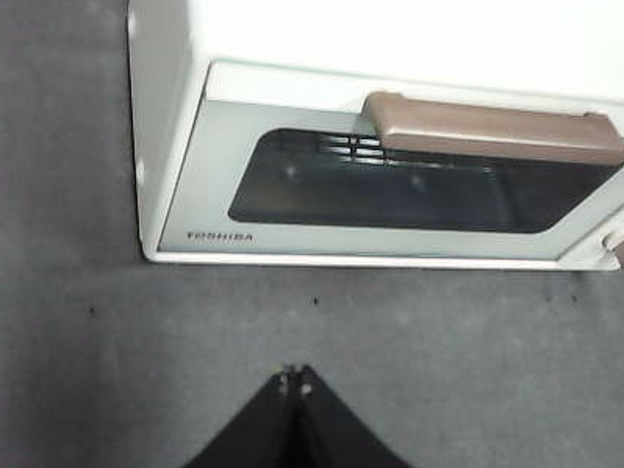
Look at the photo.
**Question:** How far back from the lens is the spot at pixel <143, 357> (metres)? Digits only.
**Answer:** 0.425

**Question:** How far back from the lens is the spot at pixel <405, 340> (metres)? Digits only.
**Answer:** 0.491

**Question:** How far back from the lens is the spot at pixel <482, 126> (metres)? Digits only.
**Answer:** 0.332

**Question:** How far back from the lens is the spot at pixel <516, 2> (metres)? Digits only.
**Answer:** 0.376

**Question:** How far back from the lens is the spot at pixel <354, 373> (metres)? Digits only.
**Answer:** 0.465

**Question:** How far back from the lens is the spot at pixel <521, 376> (metres)? Digits only.
**Answer:** 0.505

